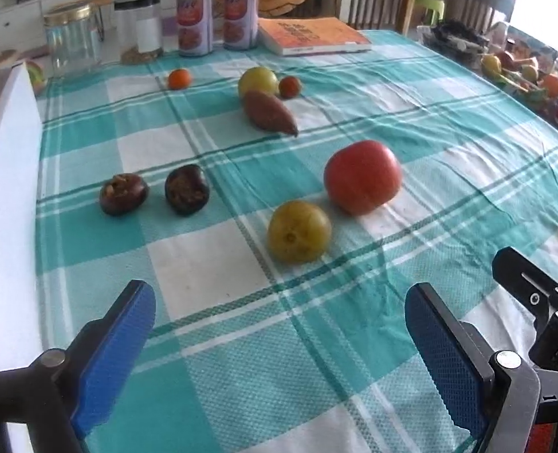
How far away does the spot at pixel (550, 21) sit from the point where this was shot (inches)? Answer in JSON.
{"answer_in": 77.5}
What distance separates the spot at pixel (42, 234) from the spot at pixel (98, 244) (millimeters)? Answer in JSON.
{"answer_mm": 64}
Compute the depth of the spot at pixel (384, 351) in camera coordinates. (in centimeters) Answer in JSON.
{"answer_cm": 22.8}
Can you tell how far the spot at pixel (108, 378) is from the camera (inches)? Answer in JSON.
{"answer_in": 3.1}
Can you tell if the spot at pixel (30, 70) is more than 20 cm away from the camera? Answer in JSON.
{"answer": true}
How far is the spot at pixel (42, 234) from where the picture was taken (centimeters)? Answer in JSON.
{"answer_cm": 27.3}
